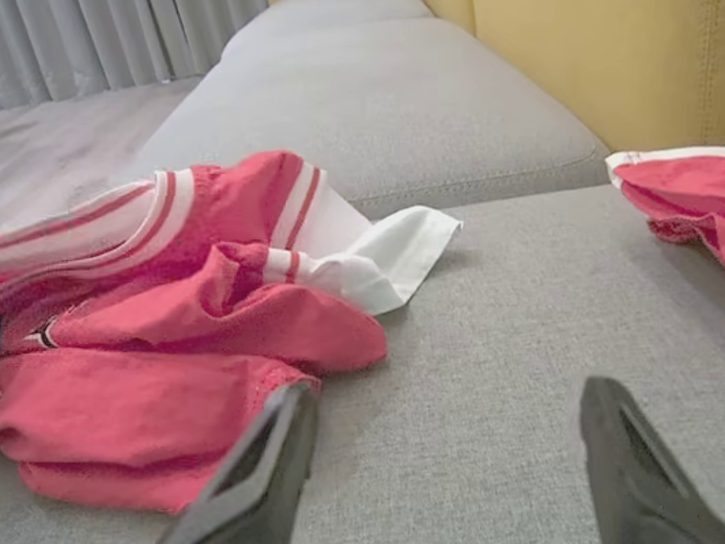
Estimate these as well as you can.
**How far into the scene is the spot at pixel x=487, y=473, counting from the camera? Answer in cm.**
It's roughly 22 cm from the lens.

**Which has the lower depth value, the spot at pixel x=131, y=457 or the spot at pixel x=641, y=178?**
the spot at pixel x=131, y=457

**Tell me the distance from the viewpoint to the spot at pixel x=422, y=297. Answer in cm.**
The camera is 34 cm from the spot at pixel x=422, y=297.

**How far back from the lens is the spot at pixel x=465, y=506? Answer in cm.**
Roughly 21 cm.

**depth from camera for the spot at pixel x=683, y=42
Answer in cm.**
About 58 cm from the camera.

